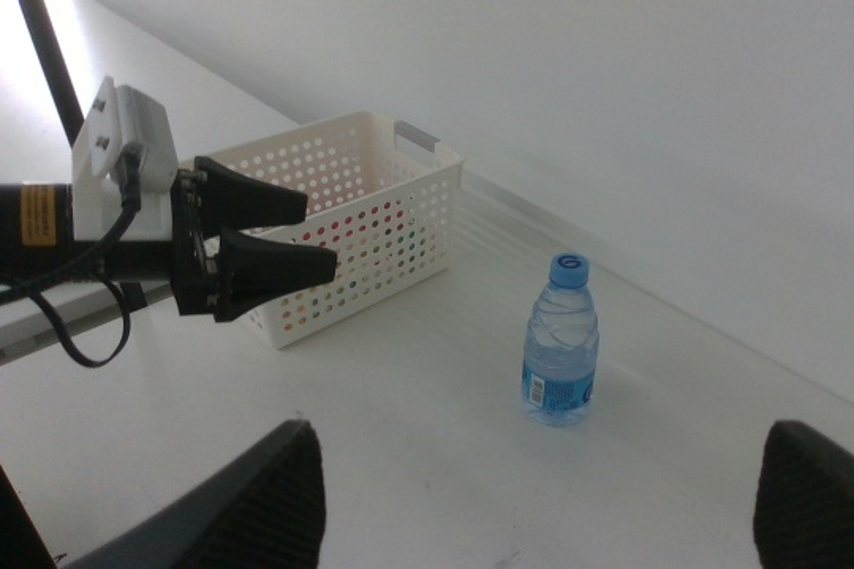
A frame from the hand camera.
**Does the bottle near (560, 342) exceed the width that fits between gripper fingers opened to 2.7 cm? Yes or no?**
yes

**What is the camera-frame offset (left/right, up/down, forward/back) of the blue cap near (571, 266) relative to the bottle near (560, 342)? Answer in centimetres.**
0.7 cm right, 6.1 cm up, 2.0 cm back

